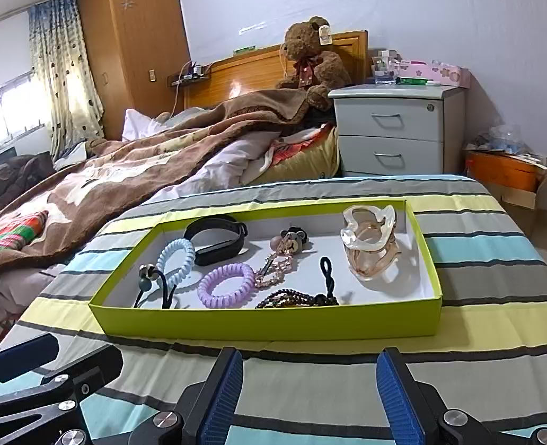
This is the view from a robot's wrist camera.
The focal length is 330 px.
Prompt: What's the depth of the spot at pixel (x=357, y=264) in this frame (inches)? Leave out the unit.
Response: 9.9

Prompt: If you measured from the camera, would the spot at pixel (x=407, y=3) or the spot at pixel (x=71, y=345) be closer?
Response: spot at pixel (x=71, y=345)

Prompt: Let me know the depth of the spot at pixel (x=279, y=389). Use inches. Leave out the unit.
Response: 7.1

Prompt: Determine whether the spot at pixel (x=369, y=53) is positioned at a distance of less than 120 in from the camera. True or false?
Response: True

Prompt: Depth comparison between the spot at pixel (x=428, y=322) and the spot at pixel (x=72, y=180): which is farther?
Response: spot at pixel (x=72, y=180)

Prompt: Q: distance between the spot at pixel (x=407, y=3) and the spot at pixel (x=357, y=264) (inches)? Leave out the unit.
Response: 58.5

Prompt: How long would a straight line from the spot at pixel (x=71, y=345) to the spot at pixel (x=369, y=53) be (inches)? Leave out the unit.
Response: 61.3

